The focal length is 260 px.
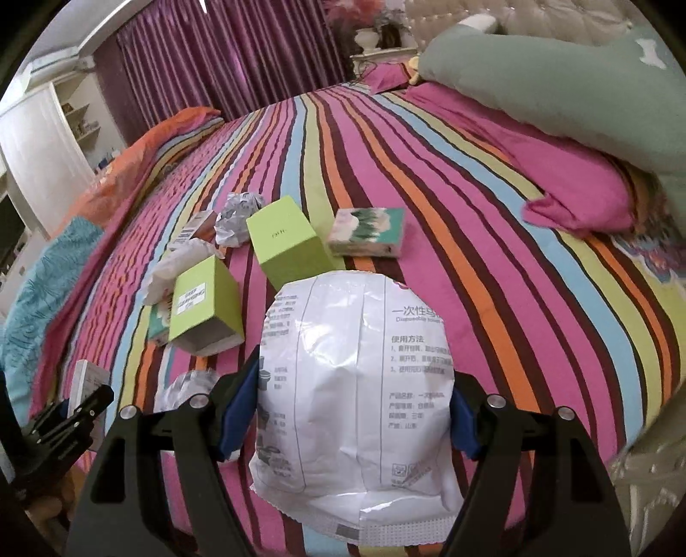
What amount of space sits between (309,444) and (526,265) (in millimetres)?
221

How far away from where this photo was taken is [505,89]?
0.781 ft

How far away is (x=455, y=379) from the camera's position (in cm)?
9.0

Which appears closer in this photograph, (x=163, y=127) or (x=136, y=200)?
(x=136, y=200)

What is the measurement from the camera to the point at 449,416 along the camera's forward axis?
3.24 inches

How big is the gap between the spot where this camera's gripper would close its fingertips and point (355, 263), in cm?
13.0

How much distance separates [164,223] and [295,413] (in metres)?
0.55

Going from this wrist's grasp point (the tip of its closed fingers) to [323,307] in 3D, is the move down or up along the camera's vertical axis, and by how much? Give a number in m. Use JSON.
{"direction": "up", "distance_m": 0.026}

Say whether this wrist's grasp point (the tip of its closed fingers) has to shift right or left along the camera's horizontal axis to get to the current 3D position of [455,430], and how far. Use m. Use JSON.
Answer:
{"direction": "right", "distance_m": 0.037}

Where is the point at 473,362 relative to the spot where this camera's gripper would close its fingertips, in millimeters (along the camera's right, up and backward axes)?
(85, -20, -33)

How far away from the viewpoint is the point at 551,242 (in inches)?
8.03

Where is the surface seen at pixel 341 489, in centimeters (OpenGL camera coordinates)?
(-0.3, -7.5, -7.3)

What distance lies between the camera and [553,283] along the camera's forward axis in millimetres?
178

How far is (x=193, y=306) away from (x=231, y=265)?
10.5 cm

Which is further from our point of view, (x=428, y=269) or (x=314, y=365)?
(x=428, y=269)

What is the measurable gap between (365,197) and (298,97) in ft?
3.90

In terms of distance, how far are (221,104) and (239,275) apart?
2644mm

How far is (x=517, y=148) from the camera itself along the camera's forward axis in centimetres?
27.6

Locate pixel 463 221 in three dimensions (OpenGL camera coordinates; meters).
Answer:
(0.117, 0.061, -0.248)

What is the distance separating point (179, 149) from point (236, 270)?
3.116 feet

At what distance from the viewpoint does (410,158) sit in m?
0.36

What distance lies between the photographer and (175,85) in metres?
1.62

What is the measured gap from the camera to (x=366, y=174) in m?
0.35

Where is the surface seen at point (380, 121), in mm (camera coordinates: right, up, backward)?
(69, 349, -502)

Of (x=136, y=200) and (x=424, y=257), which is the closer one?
(x=424, y=257)

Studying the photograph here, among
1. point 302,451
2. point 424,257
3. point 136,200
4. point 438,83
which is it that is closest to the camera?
point 302,451

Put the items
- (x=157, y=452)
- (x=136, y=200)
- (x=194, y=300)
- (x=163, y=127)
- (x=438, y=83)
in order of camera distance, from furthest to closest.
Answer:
(x=163, y=127), (x=136, y=200), (x=438, y=83), (x=194, y=300), (x=157, y=452)
